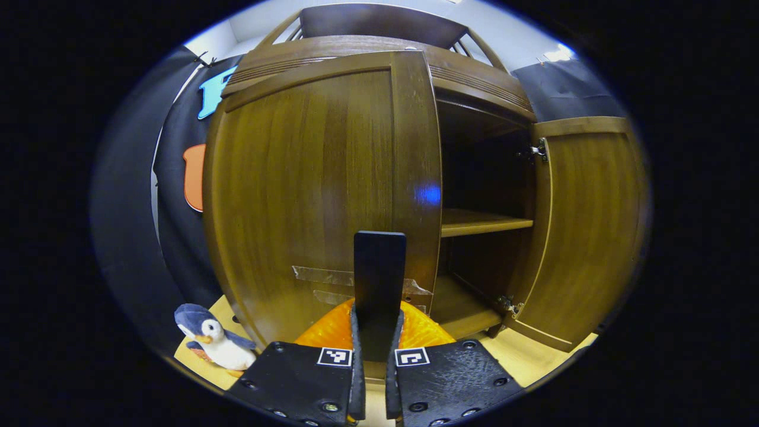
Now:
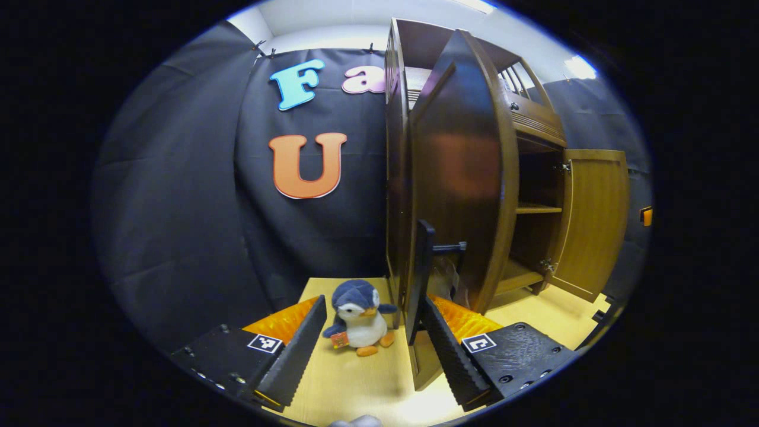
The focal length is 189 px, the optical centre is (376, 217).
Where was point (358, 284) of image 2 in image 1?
[190, 309]
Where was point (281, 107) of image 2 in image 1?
[199, 115]
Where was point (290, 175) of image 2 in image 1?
[196, 187]
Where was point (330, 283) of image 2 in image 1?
hidden
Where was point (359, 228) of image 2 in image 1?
hidden
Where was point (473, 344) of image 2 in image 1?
on the gripper
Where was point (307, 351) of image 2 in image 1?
on the gripper
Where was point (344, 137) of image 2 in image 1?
hidden
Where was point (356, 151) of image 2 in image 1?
hidden
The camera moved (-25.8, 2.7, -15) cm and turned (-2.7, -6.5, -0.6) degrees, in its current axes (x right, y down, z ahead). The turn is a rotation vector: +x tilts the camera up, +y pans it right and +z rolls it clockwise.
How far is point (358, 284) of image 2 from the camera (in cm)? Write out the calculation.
Match in image 1: (190, 309)
Lens distortion: too large to triangulate
Estimated depth ≈ 34.2 cm
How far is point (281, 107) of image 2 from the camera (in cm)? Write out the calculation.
Match in image 1: (199, 115)
Lens distortion: too large to triangulate
Estimated depth ≈ 57.5 cm
